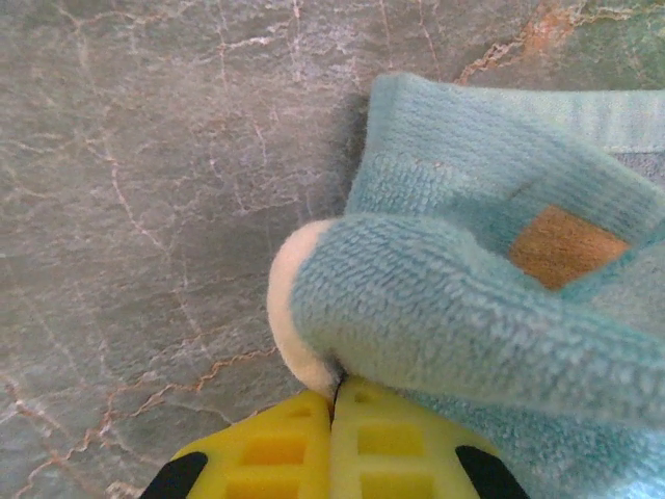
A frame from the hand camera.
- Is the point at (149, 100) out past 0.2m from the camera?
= Nope.
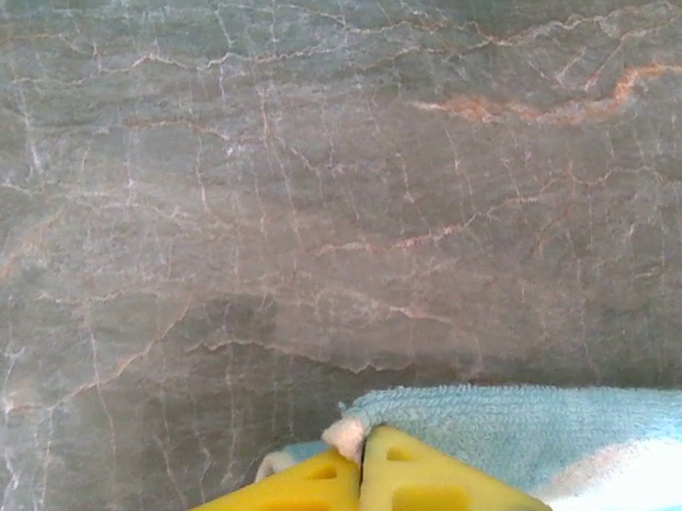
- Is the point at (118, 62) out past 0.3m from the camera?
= Nope.
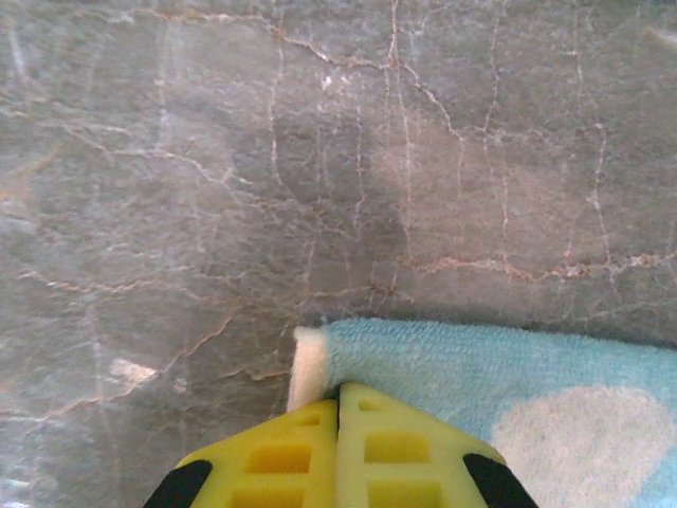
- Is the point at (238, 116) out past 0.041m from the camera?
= Yep.
